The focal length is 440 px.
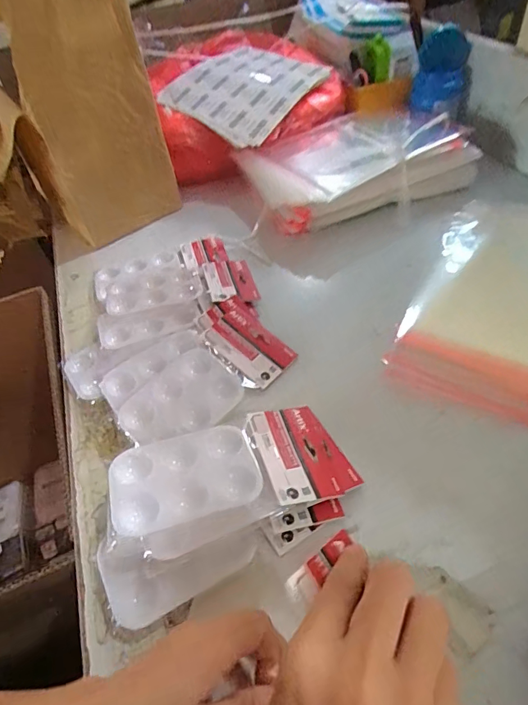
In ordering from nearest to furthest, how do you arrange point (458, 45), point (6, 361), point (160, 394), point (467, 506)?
point (467, 506), point (160, 394), point (458, 45), point (6, 361)

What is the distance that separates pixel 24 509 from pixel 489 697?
87.4 centimetres

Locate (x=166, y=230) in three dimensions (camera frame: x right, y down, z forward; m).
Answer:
(-0.158, -0.197, 0.711)

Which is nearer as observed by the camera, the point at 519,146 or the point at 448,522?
the point at 448,522

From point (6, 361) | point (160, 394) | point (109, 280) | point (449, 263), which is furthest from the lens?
point (6, 361)

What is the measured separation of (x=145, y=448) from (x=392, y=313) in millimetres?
331

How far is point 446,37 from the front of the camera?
70.8 cm

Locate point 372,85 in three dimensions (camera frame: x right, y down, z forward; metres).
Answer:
(0.192, -0.473, 0.779)

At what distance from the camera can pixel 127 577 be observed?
350mm

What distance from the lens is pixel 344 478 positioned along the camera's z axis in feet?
1.296

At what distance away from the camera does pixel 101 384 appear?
19.32 inches

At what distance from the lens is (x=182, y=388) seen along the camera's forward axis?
477mm

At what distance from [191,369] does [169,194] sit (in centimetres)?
55.7

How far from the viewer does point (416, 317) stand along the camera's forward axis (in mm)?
534

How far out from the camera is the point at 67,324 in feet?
1.959

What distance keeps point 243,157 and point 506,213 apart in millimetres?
418

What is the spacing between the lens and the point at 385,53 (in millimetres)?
758

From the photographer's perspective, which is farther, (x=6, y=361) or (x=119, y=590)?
(x=6, y=361)

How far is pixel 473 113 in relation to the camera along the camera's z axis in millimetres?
747

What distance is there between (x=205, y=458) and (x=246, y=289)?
0.886ft

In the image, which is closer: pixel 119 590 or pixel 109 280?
pixel 119 590

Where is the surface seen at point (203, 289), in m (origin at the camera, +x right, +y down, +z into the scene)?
(-0.080, -0.084, 0.583)

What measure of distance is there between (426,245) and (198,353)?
0.347 m
